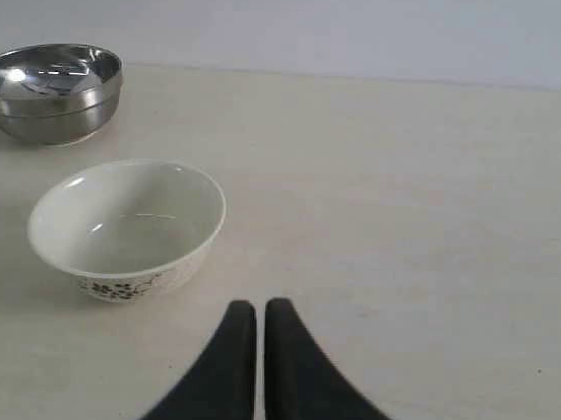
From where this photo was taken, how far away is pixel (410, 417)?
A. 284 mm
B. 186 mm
A.
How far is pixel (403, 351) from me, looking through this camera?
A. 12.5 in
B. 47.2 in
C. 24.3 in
A.
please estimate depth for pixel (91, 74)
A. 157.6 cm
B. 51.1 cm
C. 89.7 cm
B.
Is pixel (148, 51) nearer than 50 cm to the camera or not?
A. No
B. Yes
A.
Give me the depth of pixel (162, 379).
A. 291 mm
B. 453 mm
A.
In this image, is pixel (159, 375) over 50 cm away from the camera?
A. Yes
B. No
B.
